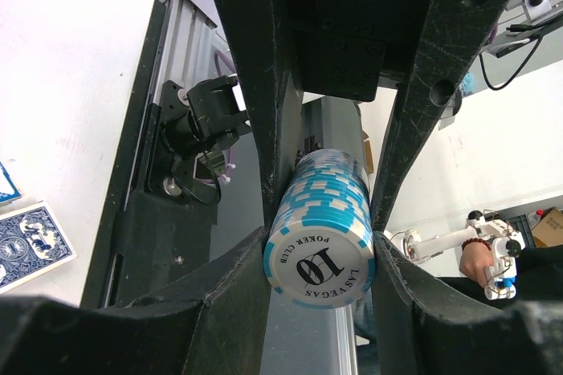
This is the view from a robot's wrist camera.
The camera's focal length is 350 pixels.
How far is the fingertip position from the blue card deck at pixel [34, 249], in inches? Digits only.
13.1

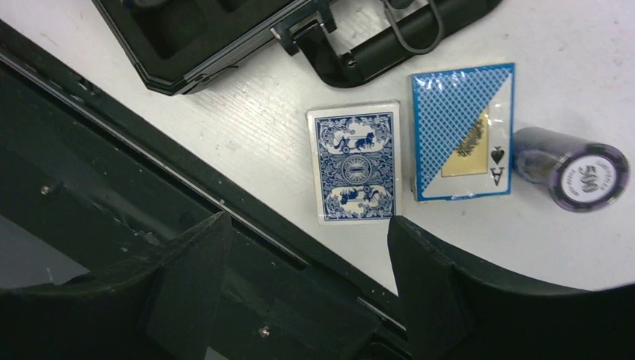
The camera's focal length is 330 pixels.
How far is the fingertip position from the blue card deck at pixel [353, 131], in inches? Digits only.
4.0

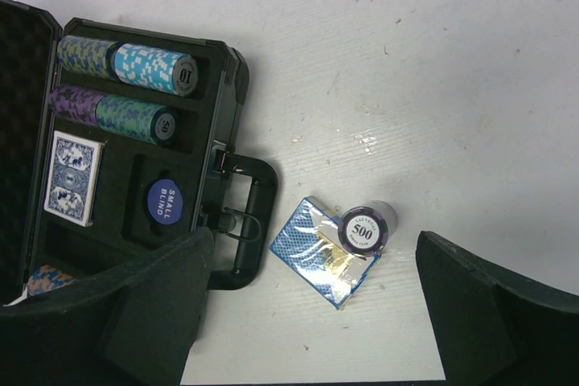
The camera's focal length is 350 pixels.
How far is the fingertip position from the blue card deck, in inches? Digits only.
13.4

